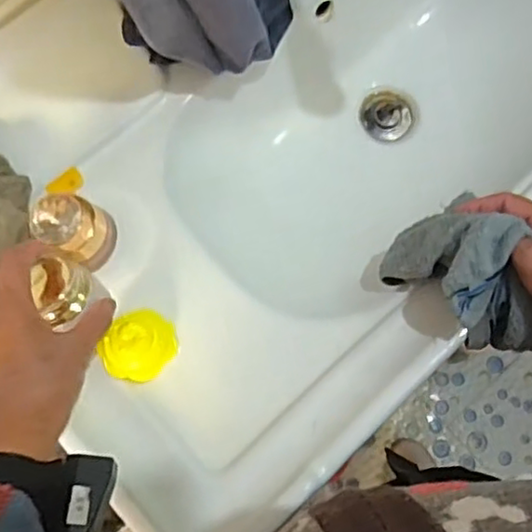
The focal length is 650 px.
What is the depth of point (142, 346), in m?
0.551
